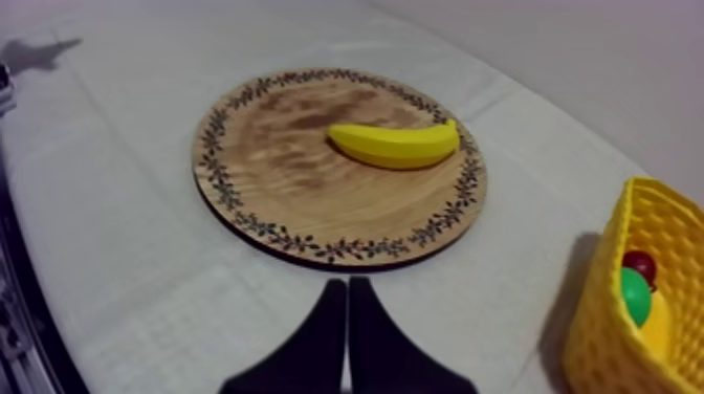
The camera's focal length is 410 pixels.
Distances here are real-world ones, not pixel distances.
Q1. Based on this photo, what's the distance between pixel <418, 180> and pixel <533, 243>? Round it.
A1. roughly 5 in

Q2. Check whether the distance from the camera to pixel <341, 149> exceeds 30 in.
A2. no

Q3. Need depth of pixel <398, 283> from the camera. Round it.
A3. roughly 13 in

